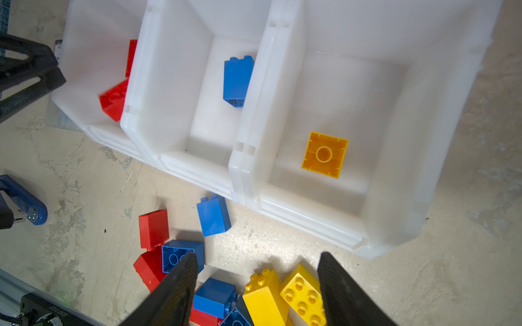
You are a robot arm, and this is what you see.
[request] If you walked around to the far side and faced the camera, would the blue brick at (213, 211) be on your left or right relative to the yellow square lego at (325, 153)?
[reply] right
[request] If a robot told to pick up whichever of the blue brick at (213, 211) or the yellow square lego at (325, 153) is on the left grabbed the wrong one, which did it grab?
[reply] the yellow square lego
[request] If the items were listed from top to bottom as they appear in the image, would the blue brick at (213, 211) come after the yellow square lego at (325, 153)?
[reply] yes
